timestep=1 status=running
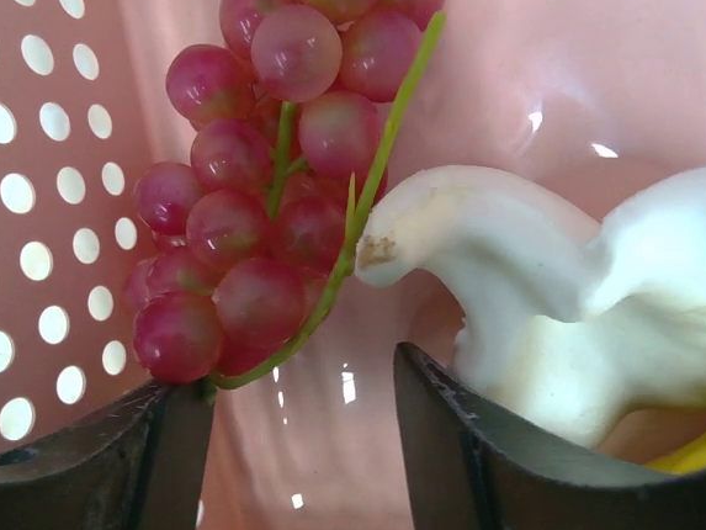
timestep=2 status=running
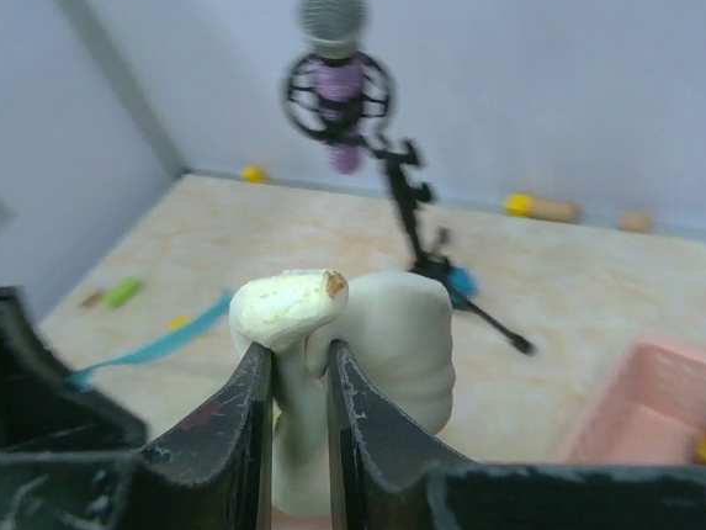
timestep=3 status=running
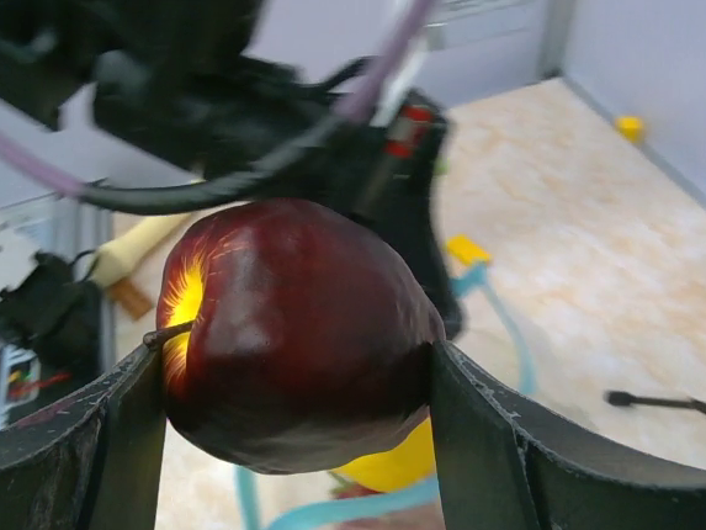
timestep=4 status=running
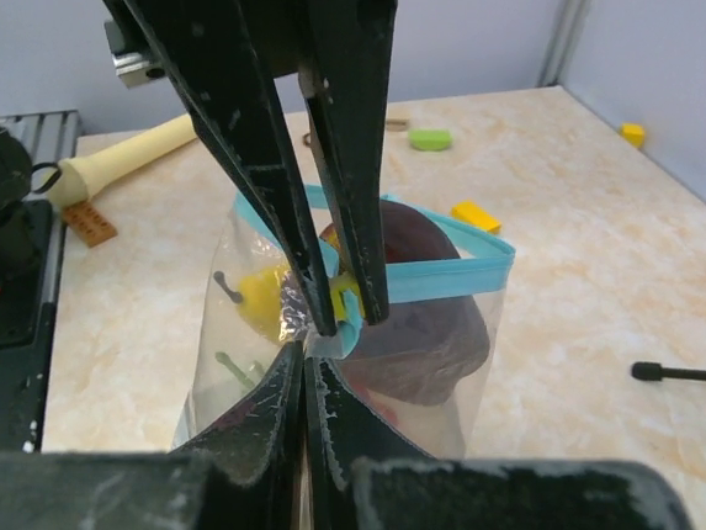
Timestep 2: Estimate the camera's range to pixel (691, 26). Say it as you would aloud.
four hundred forty-nine millimetres
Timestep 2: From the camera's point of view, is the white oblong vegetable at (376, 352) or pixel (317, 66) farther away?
pixel (317, 66)
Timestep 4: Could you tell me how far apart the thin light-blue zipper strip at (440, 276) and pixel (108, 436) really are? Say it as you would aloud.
three hundred twenty-three millimetres
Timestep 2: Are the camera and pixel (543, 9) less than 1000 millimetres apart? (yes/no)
yes
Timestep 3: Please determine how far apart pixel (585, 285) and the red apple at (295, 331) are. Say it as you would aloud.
five hundred fifty-one millimetres
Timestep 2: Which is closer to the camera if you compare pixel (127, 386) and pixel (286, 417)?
pixel (286, 417)
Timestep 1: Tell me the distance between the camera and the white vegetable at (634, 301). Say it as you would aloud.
one hundred twelve millimetres
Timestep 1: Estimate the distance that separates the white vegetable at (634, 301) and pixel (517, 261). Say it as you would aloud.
twenty-seven millimetres
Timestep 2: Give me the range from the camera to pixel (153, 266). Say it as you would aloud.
seven hundred ninety-two millimetres
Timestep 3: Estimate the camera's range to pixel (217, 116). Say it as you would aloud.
two hundred six millimetres
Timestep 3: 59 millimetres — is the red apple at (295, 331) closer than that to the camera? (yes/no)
no
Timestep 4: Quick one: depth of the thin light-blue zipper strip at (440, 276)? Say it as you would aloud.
one hundred sixty-one millimetres
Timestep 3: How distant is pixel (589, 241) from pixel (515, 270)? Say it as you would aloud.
ninety-seven millimetres
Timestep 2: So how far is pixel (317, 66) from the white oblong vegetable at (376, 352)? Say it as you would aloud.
three hundred twenty-eight millimetres
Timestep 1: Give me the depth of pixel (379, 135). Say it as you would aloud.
one hundred twelve millimetres
